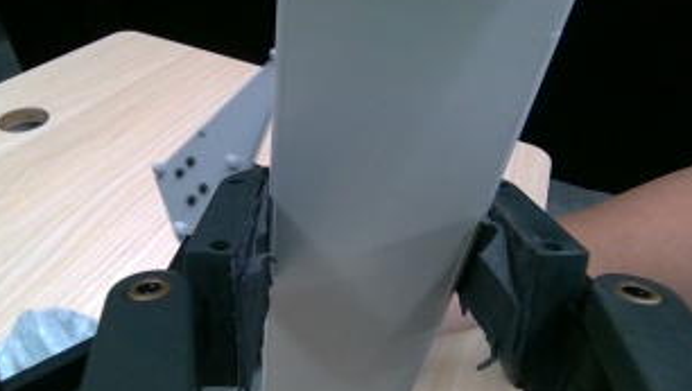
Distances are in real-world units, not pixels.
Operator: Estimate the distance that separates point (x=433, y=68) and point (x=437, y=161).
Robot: 16 millimeters
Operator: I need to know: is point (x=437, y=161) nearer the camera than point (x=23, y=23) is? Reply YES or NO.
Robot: YES
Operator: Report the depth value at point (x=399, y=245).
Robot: 95 millimeters
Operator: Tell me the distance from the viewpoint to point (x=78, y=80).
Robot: 564 millimeters
